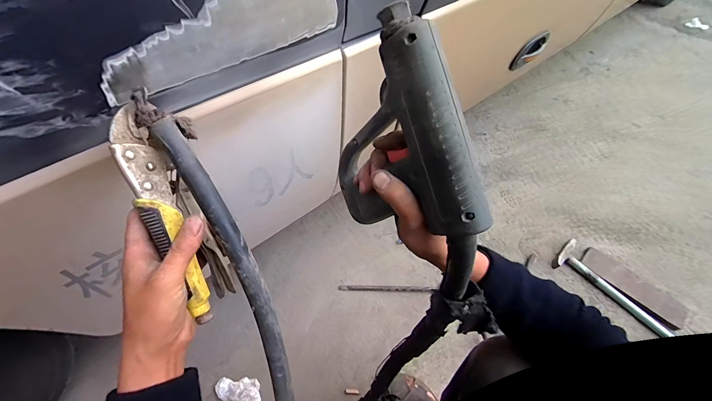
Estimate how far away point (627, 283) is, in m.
0.978
